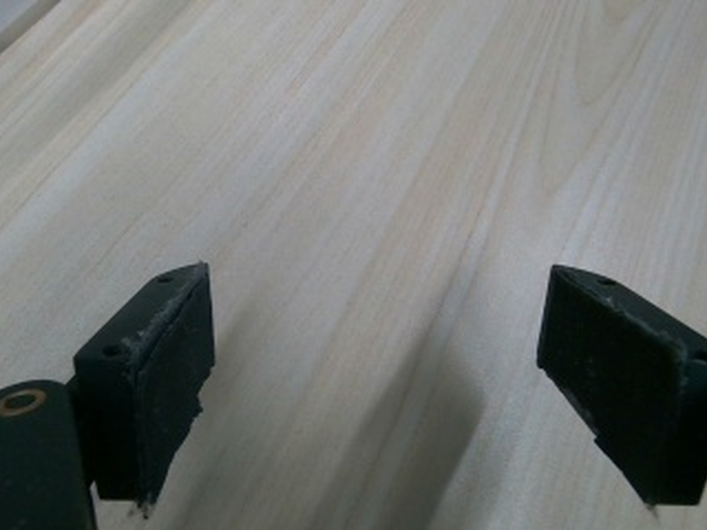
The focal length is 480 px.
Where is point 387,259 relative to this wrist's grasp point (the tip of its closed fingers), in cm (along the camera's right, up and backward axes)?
(0.4, 0.9, -1.5)

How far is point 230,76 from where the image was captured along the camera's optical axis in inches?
5.53

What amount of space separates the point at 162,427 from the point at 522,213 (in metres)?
0.11

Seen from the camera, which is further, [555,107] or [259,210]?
[555,107]

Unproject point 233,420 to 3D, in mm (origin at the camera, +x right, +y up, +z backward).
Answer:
(-28, -36, -109)

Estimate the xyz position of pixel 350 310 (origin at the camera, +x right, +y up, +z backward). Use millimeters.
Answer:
(-1, -12, -123)

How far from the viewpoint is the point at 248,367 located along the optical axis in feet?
0.37

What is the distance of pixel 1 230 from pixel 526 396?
13.7 centimetres

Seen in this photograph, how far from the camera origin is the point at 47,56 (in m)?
0.13

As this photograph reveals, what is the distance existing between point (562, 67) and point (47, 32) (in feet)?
0.53

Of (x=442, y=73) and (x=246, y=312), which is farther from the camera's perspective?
(x=442, y=73)

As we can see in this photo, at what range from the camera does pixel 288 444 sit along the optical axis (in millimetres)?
109

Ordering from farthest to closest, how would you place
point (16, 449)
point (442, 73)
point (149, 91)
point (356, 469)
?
point (442, 73)
point (149, 91)
point (356, 469)
point (16, 449)

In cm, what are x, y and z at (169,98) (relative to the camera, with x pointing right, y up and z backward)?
(-5.3, 4.7, -13.4)

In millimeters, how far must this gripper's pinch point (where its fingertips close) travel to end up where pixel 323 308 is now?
16

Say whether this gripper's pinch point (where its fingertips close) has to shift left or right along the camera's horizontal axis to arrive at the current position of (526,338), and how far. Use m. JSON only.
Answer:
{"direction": "right", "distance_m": 0.040}

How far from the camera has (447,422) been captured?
0.12m

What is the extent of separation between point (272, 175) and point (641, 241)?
0.11 meters

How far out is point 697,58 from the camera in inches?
6.95

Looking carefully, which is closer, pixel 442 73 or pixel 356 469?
pixel 356 469

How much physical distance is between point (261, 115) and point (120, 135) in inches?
1.53

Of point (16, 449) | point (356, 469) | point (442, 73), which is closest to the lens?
point (16, 449)

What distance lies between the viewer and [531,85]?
0.16 m

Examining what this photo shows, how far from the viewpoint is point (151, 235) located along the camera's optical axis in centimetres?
12.0

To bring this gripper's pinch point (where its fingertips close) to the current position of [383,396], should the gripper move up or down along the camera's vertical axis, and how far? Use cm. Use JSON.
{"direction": "down", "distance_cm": 2.4}

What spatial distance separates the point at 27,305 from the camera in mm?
109

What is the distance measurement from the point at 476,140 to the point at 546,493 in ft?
0.32
